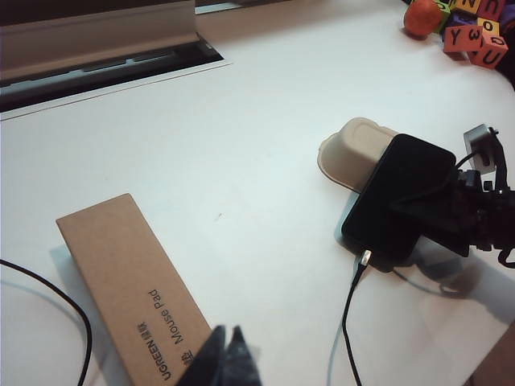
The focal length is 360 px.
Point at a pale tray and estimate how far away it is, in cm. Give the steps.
Location: (350, 149)
Edge pixels: (332, 181), (371, 120)
Size in pixels = √((371 - 332)² + (181 - 120)²) = 72 px
Actual size ≈ 10.3 cm
Distance = focal length · actual size / size in pixels = 360 · 10.3 / 72 = 51.5 cm
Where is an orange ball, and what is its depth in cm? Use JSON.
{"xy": [422, 18], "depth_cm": 79.0}
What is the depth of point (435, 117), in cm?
65.0
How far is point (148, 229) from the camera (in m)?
0.327
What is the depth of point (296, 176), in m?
0.495
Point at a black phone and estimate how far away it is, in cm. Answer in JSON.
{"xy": [397, 197], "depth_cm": 44.4}
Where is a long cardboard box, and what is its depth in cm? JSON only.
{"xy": [129, 273], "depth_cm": 30.0}
